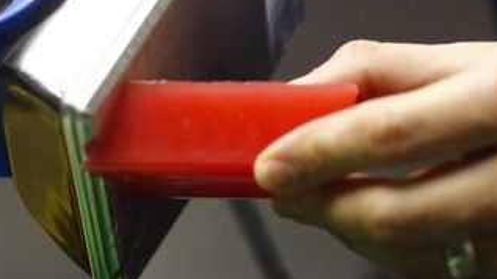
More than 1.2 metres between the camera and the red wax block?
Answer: no
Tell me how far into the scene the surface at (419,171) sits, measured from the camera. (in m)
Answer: 0.532 metres
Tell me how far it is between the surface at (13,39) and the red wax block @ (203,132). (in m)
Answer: 0.072 metres
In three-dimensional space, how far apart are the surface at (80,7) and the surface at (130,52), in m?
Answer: 0.033 metres
